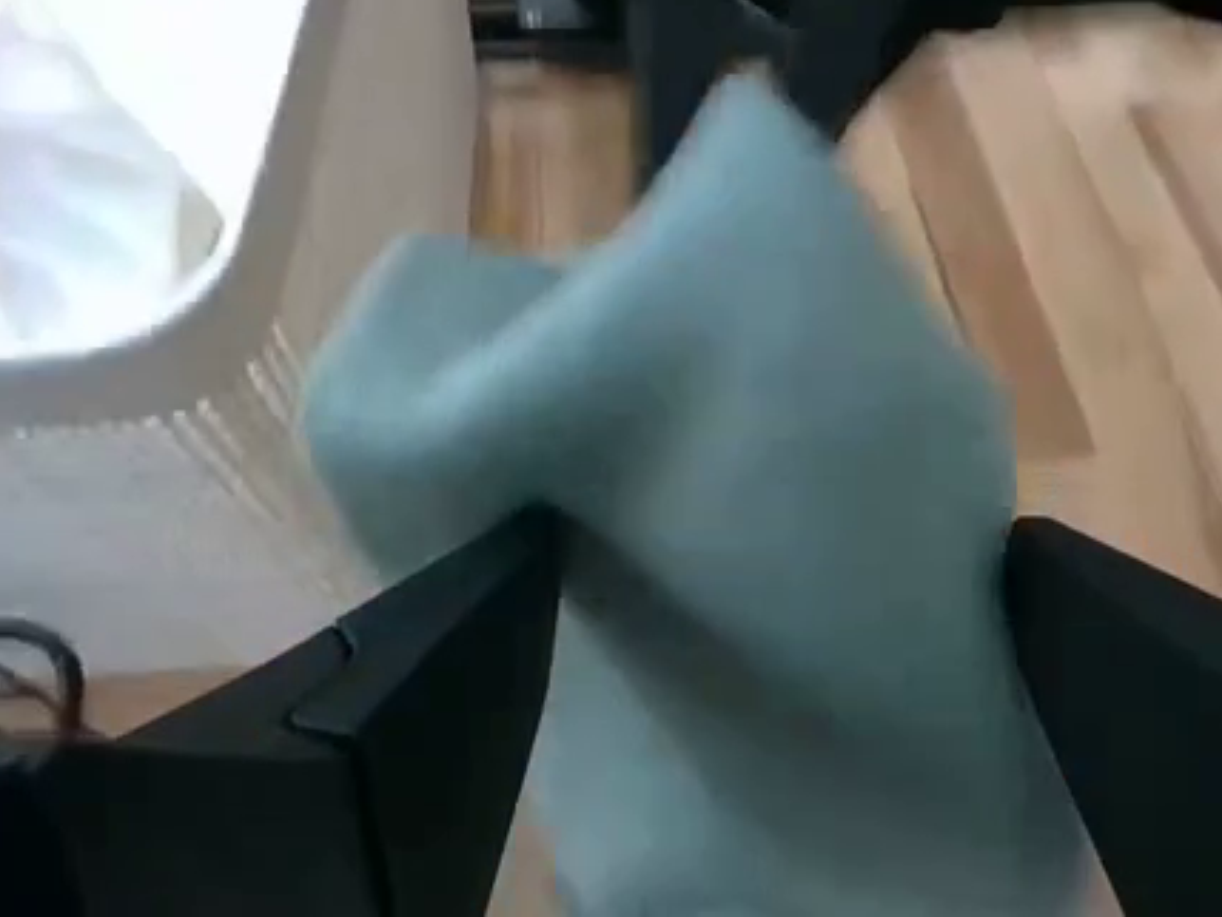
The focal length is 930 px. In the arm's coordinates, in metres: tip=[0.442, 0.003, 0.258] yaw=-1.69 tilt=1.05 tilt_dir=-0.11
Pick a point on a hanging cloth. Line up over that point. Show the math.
Hanging cloth: at (699, 462)
Spot straight below the gripper: (789, 572)
Offset right in the image ~ -0.009 m
Offset up in the image ~ 0.003 m
Image right, in the arm's axes = (cos(yaw), sin(yaw)) = (cos(-1.69), sin(-1.69)) = (-0.119, -0.993)
Image up, in the arm's axes = (-sin(yaw), cos(yaw)) = (0.993, -0.119)
Move = offset right * image right + offset up * image up = -0.009 * (-0.119, -0.993) + 0.003 * (0.993, -0.119) = (0.004, 0.009) m
Goal = tip + move = (0.442, 0.003) + (0.004, 0.009) = (0.446, 0.012) m
Length of the move = sqrt(0.004**2 + 0.009**2) = 0.010 m
Lined up before the move (within 0.02 m)? 0.010 < 0.02, so yes
